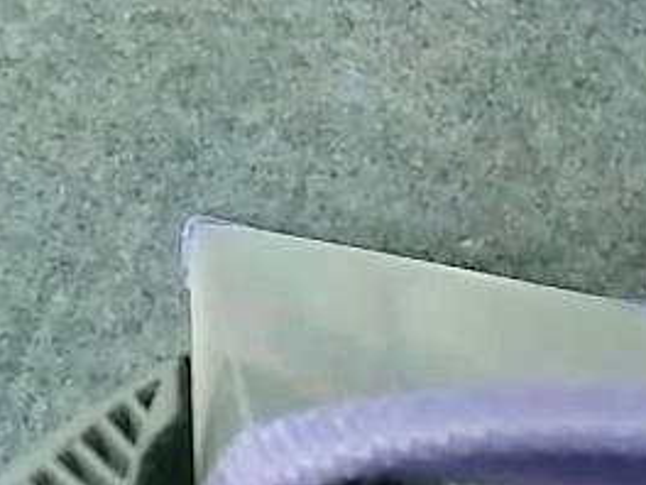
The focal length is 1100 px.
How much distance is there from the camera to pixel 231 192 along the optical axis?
29.9 centimetres

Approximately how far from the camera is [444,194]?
30.9 centimetres

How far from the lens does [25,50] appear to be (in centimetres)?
30.0

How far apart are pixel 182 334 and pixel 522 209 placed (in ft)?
0.33

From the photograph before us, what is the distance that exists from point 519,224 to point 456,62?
51 millimetres

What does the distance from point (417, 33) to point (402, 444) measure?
8.92 inches

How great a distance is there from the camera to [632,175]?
32.1 centimetres

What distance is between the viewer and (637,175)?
32.1 centimetres

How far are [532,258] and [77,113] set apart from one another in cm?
13.1

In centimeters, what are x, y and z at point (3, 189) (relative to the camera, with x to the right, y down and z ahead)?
(-8.4, -1.4, 28.9)

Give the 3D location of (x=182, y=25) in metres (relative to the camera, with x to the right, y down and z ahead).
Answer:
(-0.040, -0.061, 0.309)

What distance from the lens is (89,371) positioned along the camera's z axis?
281 mm

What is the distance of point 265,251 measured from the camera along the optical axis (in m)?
0.29

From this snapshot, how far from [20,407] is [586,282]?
0.15 m

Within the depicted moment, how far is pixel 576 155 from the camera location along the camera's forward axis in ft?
1.05

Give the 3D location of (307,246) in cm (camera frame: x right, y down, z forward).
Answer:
(-0.4, 0.1, 29.6)

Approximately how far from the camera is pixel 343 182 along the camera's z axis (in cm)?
30.5
